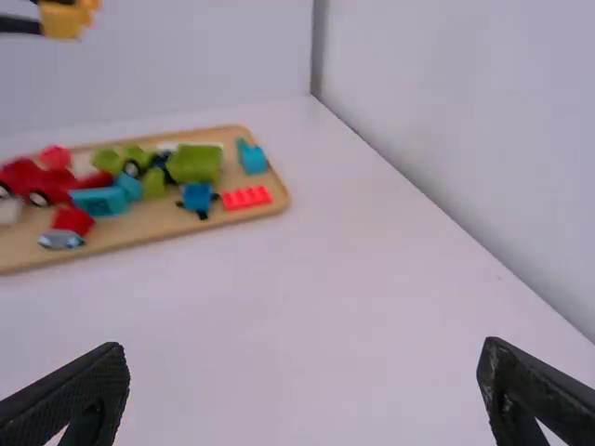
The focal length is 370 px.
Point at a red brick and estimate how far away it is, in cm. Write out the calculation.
Position in the image: (246, 197)
Edge pixels: (222, 203), (268, 193)
Size in pixels = sqrt((268 - 222)^2 + (203 - 193)^2) = 47 px
Actual size: about 6.4 cm
Distance from the camera = focal length * actual size / size in pixels = 370 * 6.4 / 47 = 50.4 cm
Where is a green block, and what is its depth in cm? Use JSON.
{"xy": [196, 164], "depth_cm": 52.2}
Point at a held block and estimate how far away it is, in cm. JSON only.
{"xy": [64, 20], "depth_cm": 27.0}
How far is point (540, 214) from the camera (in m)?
0.40
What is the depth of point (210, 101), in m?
0.76
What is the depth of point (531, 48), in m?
0.37
